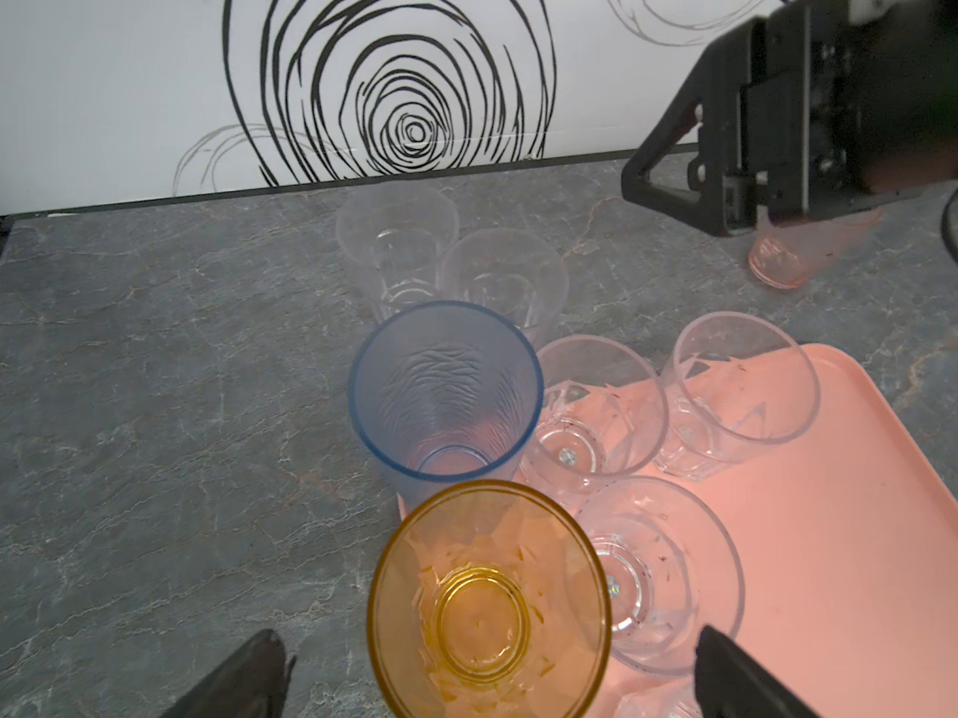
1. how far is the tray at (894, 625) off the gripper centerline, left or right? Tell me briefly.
About 10.3 in right, I think.
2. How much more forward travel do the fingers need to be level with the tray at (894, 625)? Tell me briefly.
5.0 in more.
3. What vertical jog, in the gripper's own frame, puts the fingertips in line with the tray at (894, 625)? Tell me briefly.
Go 6.4 in down.
